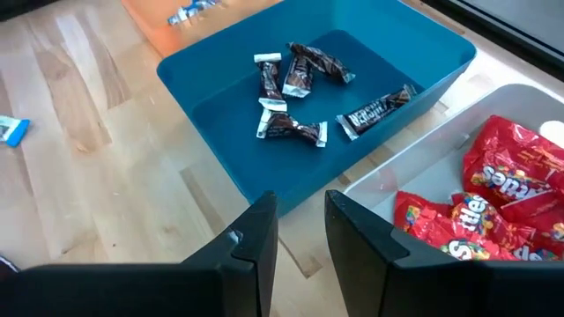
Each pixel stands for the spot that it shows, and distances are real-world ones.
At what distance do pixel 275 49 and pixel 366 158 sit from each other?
0.172 meters

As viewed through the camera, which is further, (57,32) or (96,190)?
(57,32)

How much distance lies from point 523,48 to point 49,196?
54.7cm

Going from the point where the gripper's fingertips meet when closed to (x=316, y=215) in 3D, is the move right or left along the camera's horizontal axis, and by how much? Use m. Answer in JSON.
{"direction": "right", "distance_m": 0.022}

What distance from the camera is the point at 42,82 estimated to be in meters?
0.368

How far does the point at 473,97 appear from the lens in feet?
1.037

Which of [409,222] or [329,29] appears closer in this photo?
[409,222]

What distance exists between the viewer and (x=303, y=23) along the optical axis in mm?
348

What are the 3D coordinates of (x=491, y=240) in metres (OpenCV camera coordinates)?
(0.154, 0.061, 0.208)

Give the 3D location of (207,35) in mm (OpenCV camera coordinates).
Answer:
(-86, -143, 338)

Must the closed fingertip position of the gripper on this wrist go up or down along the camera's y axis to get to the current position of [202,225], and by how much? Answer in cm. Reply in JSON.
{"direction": "down", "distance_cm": 4.4}

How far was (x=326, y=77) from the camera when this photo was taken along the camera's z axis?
1.118 ft

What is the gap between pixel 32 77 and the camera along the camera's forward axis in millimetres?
374

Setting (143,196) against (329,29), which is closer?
(143,196)

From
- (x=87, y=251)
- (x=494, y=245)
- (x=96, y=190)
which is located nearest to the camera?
(x=494, y=245)

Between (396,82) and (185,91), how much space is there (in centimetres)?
23.8

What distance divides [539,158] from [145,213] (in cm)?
33.8

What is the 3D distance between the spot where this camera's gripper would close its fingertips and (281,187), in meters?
0.166

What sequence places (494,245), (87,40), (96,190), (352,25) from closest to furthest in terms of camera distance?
(494,245) < (96,190) < (352,25) < (87,40)

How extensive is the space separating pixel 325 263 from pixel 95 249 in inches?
8.02

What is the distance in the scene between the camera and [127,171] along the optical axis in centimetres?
29.4

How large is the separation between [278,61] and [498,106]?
0.219 m

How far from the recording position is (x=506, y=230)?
0.208 m

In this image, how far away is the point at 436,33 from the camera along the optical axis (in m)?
0.283

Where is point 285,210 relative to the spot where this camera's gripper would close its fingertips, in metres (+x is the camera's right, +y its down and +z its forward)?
(-0.006, 0.028, 0.139)

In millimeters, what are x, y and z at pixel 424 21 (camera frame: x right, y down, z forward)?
(145, -137, 287)

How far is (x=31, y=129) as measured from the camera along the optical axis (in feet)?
1.078
